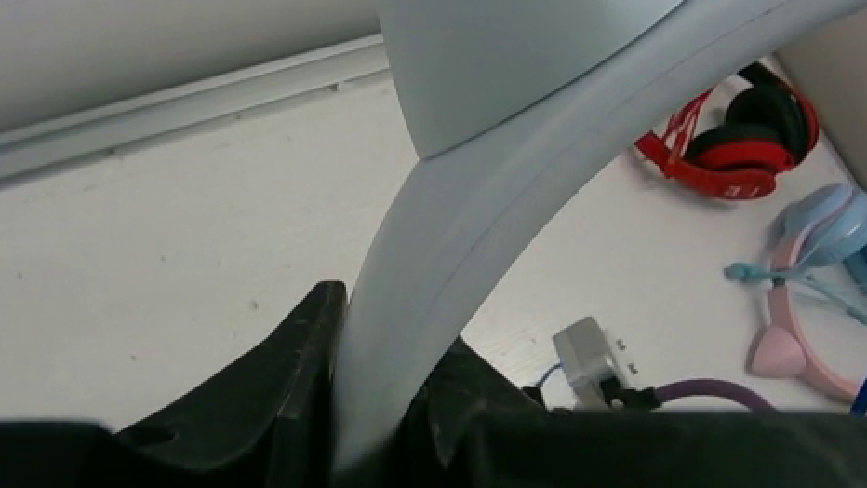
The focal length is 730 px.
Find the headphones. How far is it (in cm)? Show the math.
Pixel: (765, 135)
Edges: (681, 182), (803, 97)
Apparent size = √((803 - 681)² + (182 - 97)²) = 149 px
Physical size ≈ 14.1 cm
Distance = focal length · physical size / apparent size = 730 · 14.1 / 149 = 69.1 cm
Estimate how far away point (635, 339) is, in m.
0.646
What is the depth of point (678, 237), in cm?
69.6
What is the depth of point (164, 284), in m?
0.576
